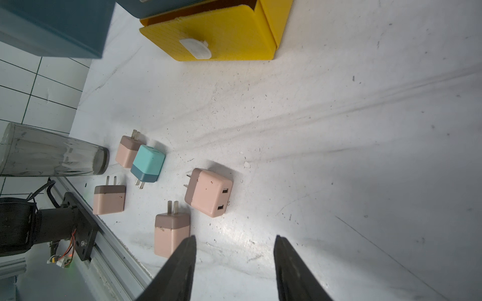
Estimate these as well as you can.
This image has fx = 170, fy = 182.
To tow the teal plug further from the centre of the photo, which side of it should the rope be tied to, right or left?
left
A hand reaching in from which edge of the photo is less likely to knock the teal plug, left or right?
right
